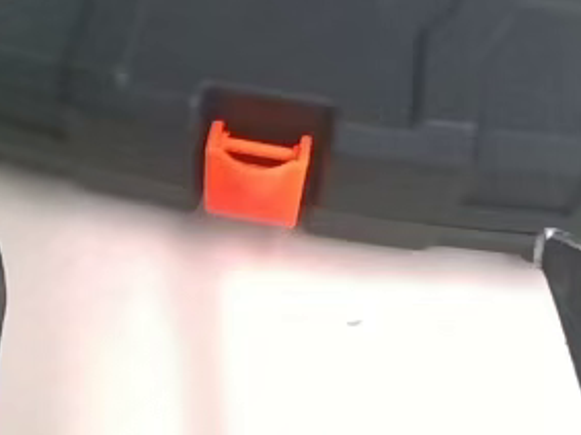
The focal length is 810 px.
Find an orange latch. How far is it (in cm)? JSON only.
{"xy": [253, 177], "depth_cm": 22.4}
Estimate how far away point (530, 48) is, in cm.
22.8
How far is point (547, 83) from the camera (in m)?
0.223
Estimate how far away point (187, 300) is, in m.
0.253
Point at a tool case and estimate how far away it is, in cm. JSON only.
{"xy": [341, 37], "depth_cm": 22.8}
